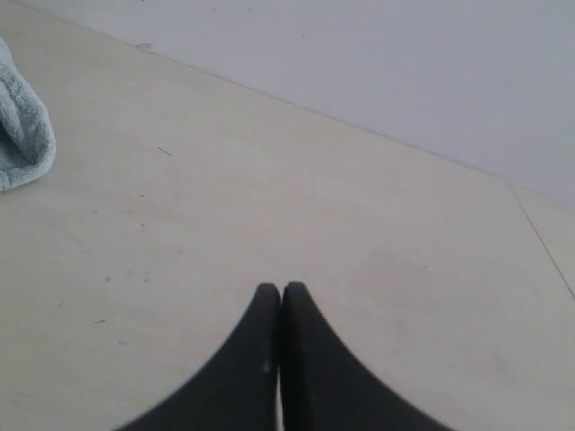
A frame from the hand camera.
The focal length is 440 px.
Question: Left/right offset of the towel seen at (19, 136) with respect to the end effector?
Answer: 21.8 cm left

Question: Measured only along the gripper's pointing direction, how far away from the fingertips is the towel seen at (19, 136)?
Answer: approximately 26.7 cm

